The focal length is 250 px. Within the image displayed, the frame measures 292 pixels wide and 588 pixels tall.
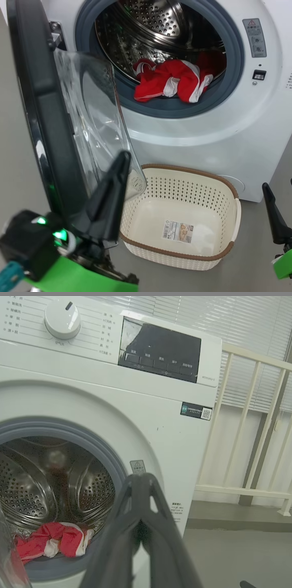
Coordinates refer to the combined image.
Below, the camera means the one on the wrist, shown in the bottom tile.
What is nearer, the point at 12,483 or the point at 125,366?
the point at 125,366

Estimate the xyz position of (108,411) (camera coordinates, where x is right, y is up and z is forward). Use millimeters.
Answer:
(-66, 54, 439)

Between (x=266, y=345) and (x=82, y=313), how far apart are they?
1445mm

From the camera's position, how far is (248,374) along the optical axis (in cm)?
149.3

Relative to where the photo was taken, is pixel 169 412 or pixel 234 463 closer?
pixel 169 412

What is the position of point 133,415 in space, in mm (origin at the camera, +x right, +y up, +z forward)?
(-22, 46, 442)

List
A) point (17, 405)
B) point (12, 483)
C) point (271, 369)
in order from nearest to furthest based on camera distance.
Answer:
point (17, 405) < point (12, 483) < point (271, 369)

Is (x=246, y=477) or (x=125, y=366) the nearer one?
(x=125, y=366)

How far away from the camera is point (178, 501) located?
511 millimetres

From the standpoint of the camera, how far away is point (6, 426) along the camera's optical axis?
1.321 feet

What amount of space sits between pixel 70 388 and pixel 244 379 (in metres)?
1.337

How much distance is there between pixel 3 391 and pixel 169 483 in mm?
339

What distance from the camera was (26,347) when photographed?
14.86 inches

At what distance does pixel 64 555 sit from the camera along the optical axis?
533 millimetres

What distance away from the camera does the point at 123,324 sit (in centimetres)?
42.1

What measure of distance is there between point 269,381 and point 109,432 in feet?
4.534

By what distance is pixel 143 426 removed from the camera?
45.3 centimetres

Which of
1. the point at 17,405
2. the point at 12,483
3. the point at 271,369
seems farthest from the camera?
the point at 271,369

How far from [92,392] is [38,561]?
37.9cm

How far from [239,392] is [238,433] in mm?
254

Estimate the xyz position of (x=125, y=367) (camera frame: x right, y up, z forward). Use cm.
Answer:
(-3.4, 12.8, 42.6)

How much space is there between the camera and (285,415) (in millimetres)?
1581

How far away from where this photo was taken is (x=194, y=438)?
1.599 feet
